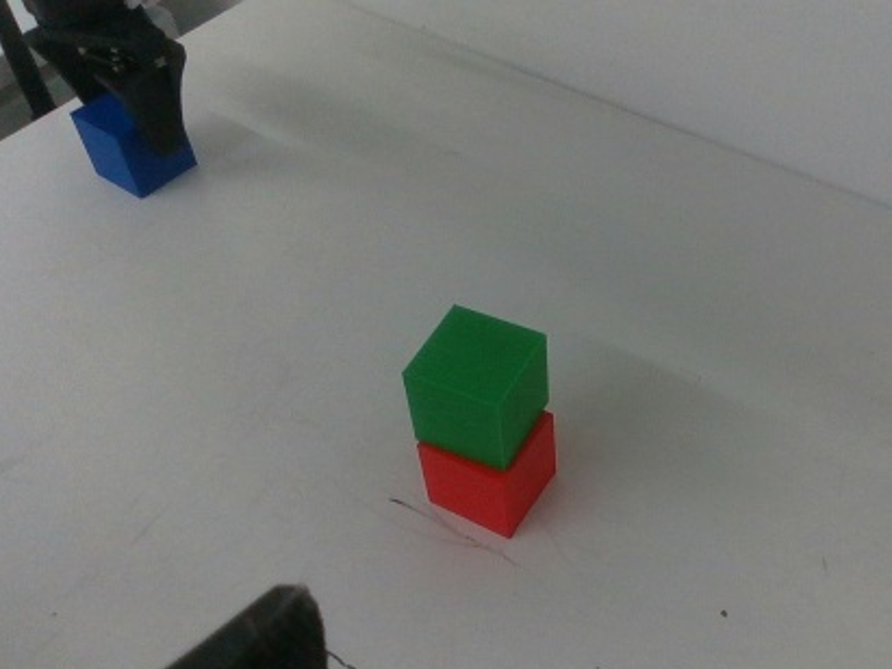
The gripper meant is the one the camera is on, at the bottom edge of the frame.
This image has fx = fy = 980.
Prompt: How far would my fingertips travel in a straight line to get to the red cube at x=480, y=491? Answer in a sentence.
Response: From the fingertips, the distance to the red cube at x=480, y=491 comes to 38.1 centimeters.

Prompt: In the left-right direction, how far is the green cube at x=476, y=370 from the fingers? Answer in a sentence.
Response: The lateral shift required before the jaws line up with the green cube at x=476, y=370 is 5.3 centimeters left.

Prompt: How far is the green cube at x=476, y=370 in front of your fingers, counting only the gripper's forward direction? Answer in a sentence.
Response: In the pointing direction, the distance still to close between the jaws and the green cube at x=476, y=370 is 32.4 centimeters.

